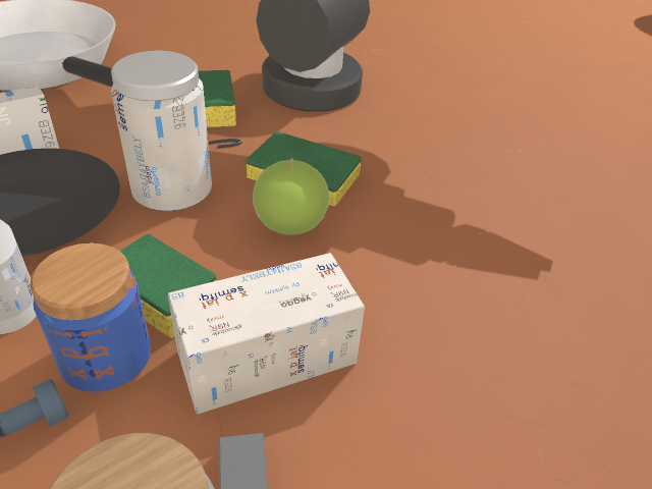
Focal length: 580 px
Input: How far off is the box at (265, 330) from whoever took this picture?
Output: 399 mm
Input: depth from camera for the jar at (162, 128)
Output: 529 mm
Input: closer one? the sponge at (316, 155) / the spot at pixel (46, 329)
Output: the spot at pixel (46, 329)
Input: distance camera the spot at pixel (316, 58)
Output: 721 mm
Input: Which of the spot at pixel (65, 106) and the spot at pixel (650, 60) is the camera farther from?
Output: the spot at pixel (650, 60)
